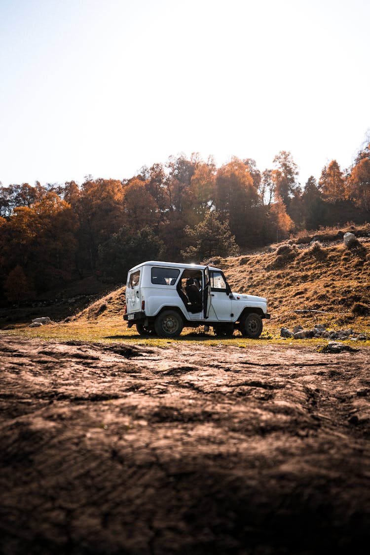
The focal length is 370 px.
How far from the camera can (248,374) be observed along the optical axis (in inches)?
160

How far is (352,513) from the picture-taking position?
1.47 m

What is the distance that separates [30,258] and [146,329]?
120 feet

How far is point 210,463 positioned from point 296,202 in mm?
65063

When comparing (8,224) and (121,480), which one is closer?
(121,480)

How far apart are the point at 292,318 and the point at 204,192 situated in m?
37.1

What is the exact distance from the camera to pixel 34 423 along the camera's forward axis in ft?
7.45

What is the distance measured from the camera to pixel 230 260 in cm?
2856

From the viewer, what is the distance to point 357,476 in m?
1.74

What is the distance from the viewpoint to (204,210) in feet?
157

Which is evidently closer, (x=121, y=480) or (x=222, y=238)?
(x=121, y=480)

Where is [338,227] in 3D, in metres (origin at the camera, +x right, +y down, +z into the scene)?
(13.14, -4.27, 31.84)

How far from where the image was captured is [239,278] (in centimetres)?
2259

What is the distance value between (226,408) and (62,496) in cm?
135

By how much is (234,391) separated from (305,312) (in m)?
13.1

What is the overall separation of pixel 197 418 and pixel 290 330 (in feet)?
38.3

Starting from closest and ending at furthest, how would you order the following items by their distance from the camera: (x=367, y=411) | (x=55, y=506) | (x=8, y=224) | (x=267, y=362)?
(x=55, y=506) → (x=367, y=411) → (x=267, y=362) → (x=8, y=224)

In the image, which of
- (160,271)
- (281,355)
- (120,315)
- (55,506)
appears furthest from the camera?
(120,315)

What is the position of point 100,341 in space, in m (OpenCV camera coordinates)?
(-1.74, 1.32, 7.62)

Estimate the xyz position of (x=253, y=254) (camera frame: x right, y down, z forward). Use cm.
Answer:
(576, -195, 3127)

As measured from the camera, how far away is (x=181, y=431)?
7.29 ft

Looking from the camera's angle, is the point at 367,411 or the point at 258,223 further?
the point at 258,223

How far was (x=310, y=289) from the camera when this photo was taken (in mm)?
17516
